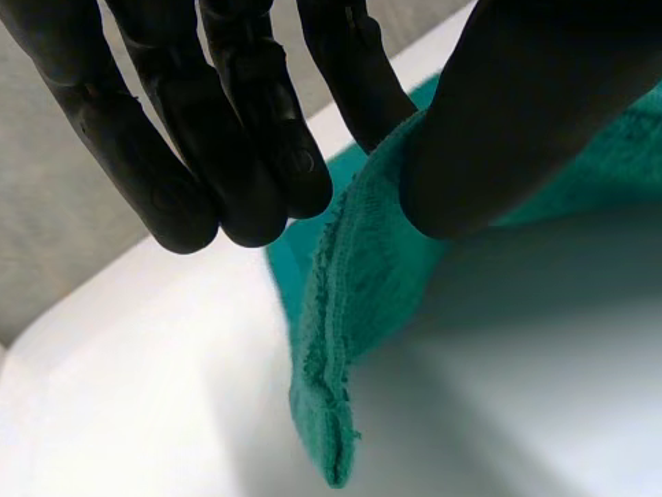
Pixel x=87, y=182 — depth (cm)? 48.1 cm
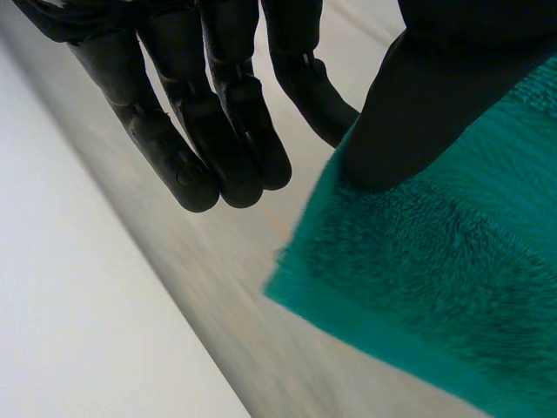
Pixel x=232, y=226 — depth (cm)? 52.2 cm
